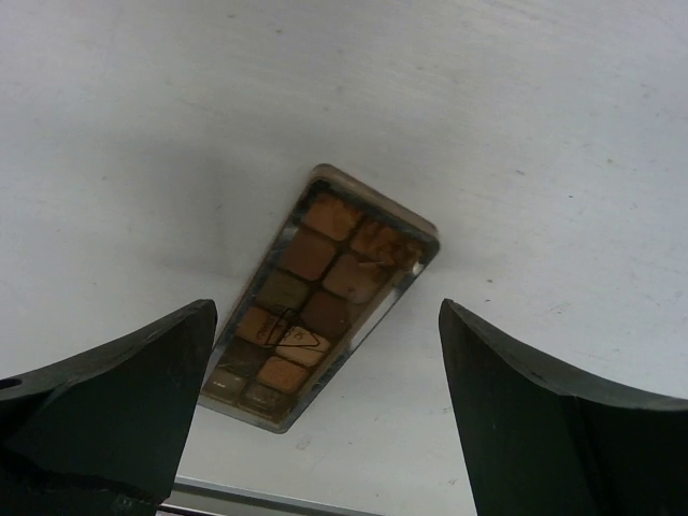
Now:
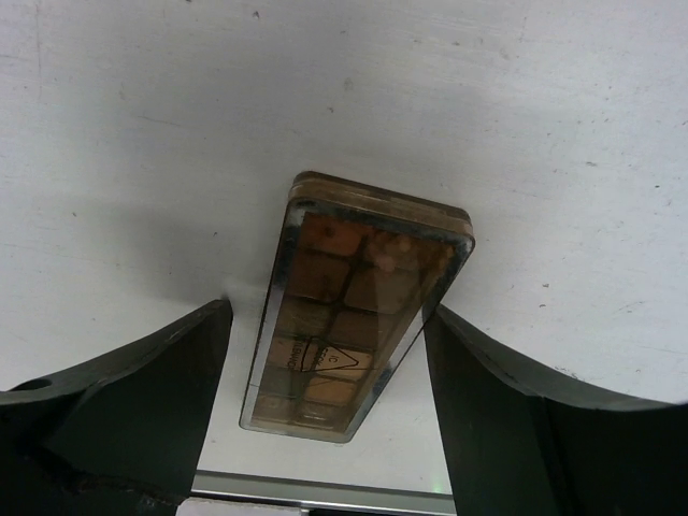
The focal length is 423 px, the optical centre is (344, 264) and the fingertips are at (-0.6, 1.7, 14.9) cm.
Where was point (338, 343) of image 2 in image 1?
[305, 322]
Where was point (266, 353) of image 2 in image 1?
[239, 321]
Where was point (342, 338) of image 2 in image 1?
[311, 318]
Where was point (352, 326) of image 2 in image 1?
[321, 308]
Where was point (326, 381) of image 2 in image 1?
[282, 362]
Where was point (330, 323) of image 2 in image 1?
[305, 301]
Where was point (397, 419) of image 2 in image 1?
[331, 414]
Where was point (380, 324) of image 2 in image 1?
[345, 310]
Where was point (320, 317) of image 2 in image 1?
[298, 295]
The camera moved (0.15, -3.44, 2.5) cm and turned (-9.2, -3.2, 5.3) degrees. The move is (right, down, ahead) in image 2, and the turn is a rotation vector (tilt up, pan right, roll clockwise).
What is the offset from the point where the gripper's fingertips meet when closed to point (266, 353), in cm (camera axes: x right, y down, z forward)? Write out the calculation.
Match in image 1: (239, 321)
Lens distortion: small
Without the rotation = (239, 321) rotated by (9.2, 3.2, -5.3) degrees = (267, 261)
Shift in y = 261 - 353 = -92 px
Pixels from centre = 261 - 264 = -3 px
Depth = (focal length * move down - pixels from centre * move ahead) / shift = (423 * (-3.44) - (-3) * 2.5) / (-92) = (-1455.12 - (-7.5)) / (-92) = -1447.62 / (-92) = 15.7 cm
Right of the camera = (x - centre x) * depth / focal length = (266 - 344) * 15.7 / 423 = -2.9 cm
Down from the camera = (y - centre y) * depth / focal length = (353 - 264) * 15.7 / 423 = 3.3 cm
Offset = (right, down, depth) - fingertips = (-2.9, 3.3, 15.7) - (-0.6, 1.7, 14.9) = (-2.3, 1.6, 0.8) cm
If I closed now, would that point be between the fingertips? maybe
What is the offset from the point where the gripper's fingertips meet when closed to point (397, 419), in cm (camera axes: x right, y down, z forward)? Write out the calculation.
Match in image 1: (331, 414)
Lens distortion: small
Without the rotation = (331, 414) rotated by (9.2, 3.2, -5.3) degrees = (365, 341)
Shift in y = 341 - 419 = -78 px
Pixels from centre = 341 - 264 = 77 px
Depth = (focal length * move down - pixels from centre * move ahead) / shift = (423 * (-3.44) - 77 * 2.5) / (-78) = (-1455.12 - 192.5) / (-78) = -1647.62 / (-78) = 21.1 cm
Right of the camera = (x - centre x) * depth / focal length = (397 - 344) * 21.1 / 423 = 2.6 cm
Down from the camera = (y - centre y) * depth / focal length = (419 - 264) * 21.1 / 423 = 7.7 cm
Offset = (right, down, depth) - fingertips = (2.6, 7.7, 21.1) - (-0.6, 1.7, 14.9) = (3.2, 6.0, 6.2) cm
If I closed now, would that point be between the fingertips? no
